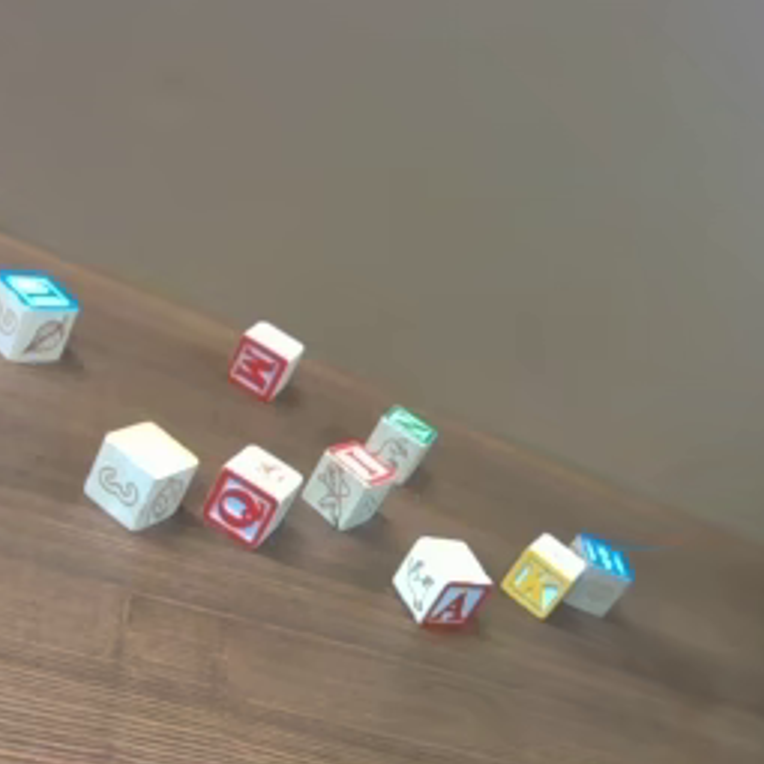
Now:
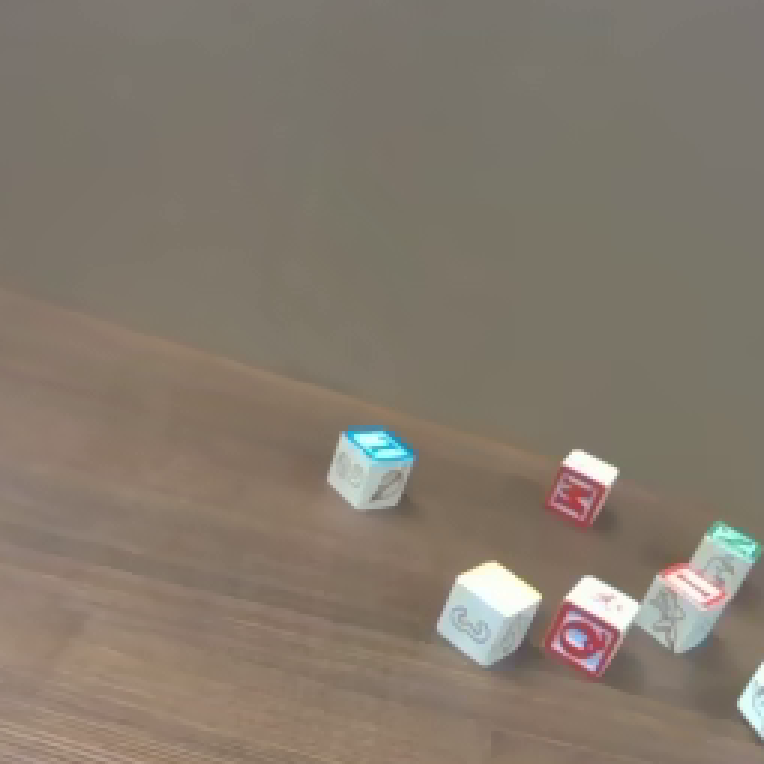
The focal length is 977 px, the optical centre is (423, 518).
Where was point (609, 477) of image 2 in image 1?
[293, 352]
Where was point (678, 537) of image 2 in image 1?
[360, 419]
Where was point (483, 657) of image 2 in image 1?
[132, 521]
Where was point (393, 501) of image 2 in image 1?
[53, 355]
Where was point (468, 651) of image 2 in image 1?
[116, 514]
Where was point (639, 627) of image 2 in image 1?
[304, 501]
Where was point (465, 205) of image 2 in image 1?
[154, 38]
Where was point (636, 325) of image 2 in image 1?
[332, 197]
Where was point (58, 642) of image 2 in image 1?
out of view
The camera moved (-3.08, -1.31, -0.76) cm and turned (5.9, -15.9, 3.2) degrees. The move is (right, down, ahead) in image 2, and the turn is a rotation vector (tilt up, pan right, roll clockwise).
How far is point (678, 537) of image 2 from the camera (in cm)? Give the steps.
Same point in image 1: (360, 419)
Lens distortion: small
Without the rotation = (360, 419) rotated by (-5.9, 15.9, -3.2) degrees = (631, 516)
Disparity in x = 631 - 678 = -47 px
Pixels from centre = 631 - 423 = 208 px
Depth = (focal length × move right - pixels from centre × move ahead) / disparity = (977 × (-3.08) - 208 × (-0.76)) / (-47) = (-3009.16 - (-158.08)) / (-47) = -2851.08 / (-47) = 60.7 cm
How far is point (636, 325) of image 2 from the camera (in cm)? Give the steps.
Same point in image 1: (332, 197)
Lens distortion: small
Without the rotation = (332, 197) rotated by (-5.9, 15.9, -3.2) degrees = (589, 301)
Disparity in x = 589 - 636 = -47 px
Pixels from centre = 589 - 423 = 166 px
Depth = (focal length × move right - pixels from centre × move ahead) / disparity = (977 × (-3.08) - 166 × (-0.76)) / (-47) = (-3009.16 - (-126.16)) / (-47) = -2883 / (-47) = 61.3 cm
